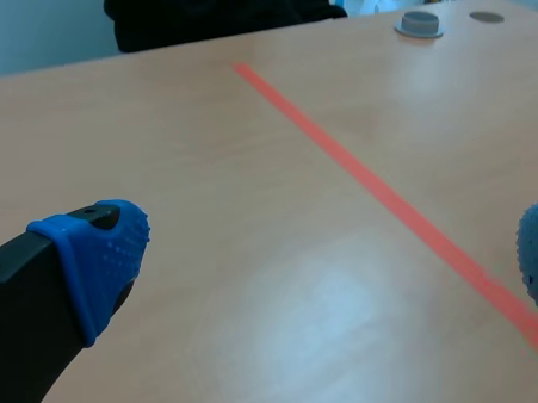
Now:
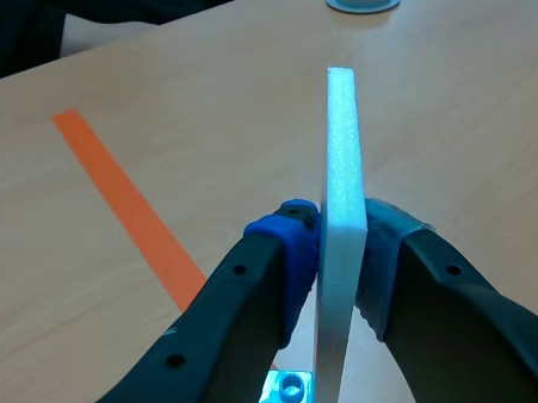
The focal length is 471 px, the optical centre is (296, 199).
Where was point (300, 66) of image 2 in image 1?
[378, 58]
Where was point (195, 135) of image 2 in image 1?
[316, 83]
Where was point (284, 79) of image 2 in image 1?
[368, 63]
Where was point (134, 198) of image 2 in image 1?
[285, 105]
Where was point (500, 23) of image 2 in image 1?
[506, 53]
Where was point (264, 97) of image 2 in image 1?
[356, 70]
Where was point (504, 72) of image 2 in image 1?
[502, 77]
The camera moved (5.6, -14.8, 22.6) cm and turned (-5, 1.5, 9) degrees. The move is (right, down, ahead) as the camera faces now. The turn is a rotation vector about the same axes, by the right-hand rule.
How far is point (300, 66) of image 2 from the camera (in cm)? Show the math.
Same point in image 1: (378, 58)
Lens distortion: small
Corrected for the turn = (378, 58) rotated by (5, -1.5, -9) degrees = (341, 2)
Disparity in y = 2 - 66 = -64 px
Pixels from centre = 2 - 199 = -197 px
Depth = (focal length * move down - pixels from centre * move ahead) / disparity = (471 * (-14.8) - (-197) * 22.6) / (-64) = (-6970.8 - (-4452.2)) / (-64) = -2518.6 / (-64) = 39.4 cm
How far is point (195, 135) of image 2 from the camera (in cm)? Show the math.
Same point in image 1: (316, 83)
Lens distortion: small
Corrected for the turn = (316, 83) rotated by (5, -1.5, -9) degrees = (282, 38)
Disparity in y = 38 - 135 = -97 px
Pixels from centre = 38 - 199 = -161 px
Depth = (focal length * move down - pixels from centre * move ahead) / disparity = (471 * (-14.8) - (-161) * 22.6) / (-97) = (-6970.8 - (-3638.6)) / (-97) = -3332.2 / (-97) = 34.4 cm
